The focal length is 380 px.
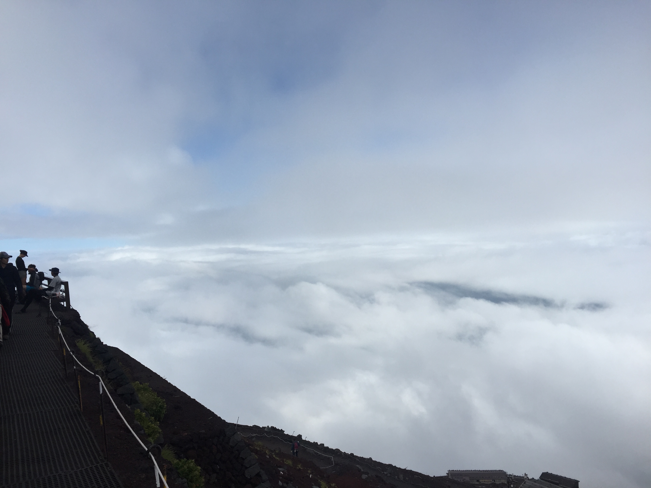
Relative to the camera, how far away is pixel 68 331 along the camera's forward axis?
15.3 meters

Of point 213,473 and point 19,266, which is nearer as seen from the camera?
point 213,473

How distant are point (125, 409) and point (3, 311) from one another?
6247 millimetres

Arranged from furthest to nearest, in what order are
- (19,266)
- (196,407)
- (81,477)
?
(19,266) > (196,407) > (81,477)

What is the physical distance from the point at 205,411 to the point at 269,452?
8.99 metres

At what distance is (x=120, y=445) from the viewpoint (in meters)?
7.78

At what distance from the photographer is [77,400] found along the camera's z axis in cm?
939

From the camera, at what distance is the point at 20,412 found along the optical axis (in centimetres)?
876

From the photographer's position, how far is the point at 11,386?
9.99m

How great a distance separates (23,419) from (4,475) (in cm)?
217

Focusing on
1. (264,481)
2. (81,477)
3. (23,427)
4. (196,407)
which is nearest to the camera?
(81,477)

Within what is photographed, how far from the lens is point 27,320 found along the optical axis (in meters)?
16.5

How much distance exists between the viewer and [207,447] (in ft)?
40.2

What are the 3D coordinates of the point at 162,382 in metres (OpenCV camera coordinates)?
(-7.42, 6.30, 17.42)

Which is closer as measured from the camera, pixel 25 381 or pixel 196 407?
pixel 25 381

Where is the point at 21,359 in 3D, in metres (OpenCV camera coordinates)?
(-9.54, 3.62, 12.00)

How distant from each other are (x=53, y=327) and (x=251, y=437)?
19.6 metres

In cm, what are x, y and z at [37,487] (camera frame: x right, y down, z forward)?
(-478, 405, 634)

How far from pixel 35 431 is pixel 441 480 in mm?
32059

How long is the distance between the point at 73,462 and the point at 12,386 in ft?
15.4

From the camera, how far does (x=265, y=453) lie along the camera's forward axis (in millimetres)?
18562

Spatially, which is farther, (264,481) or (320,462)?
(320,462)

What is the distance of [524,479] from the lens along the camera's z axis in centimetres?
3291
